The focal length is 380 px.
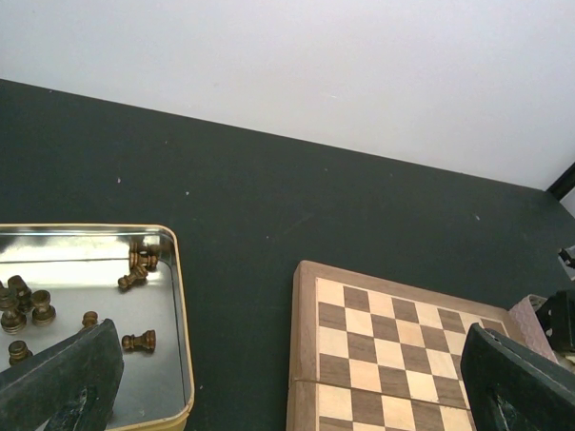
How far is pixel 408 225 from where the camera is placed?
594mm

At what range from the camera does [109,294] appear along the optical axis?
35.6 centimetres

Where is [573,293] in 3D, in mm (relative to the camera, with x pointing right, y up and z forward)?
(328, -90, 420)

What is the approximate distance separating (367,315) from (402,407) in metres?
0.097

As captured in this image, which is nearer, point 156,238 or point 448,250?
point 156,238

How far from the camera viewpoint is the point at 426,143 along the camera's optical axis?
30.10 inches

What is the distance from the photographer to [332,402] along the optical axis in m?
0.322

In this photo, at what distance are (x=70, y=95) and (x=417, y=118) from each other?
1.982ft

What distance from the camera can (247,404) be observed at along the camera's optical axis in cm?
32.4

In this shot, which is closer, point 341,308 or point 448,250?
point 341,308

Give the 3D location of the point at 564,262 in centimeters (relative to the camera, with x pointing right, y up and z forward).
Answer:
(33.9, -5.7, 44.9)

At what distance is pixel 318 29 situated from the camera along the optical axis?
58.2 cm

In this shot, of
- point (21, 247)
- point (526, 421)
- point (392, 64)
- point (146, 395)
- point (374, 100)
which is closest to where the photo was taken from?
point (526, 421)

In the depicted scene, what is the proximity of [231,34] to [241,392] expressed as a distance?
1.632 feet

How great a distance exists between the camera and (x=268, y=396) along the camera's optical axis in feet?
1.099

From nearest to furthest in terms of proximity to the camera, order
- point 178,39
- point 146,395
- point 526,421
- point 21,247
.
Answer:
1. point 526,421
2. point 146,395
3. point 21,247
4. point 178,39

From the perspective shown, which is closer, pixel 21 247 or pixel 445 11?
pixel 21 247

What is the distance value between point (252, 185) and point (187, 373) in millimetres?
310

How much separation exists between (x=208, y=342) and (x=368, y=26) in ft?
1.710

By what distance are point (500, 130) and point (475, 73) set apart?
0.531ft

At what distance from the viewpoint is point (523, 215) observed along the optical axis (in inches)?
29.17

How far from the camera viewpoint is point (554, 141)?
803 millimetres

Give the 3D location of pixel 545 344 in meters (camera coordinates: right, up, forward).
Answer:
(0.296, -0.149, 0.421)
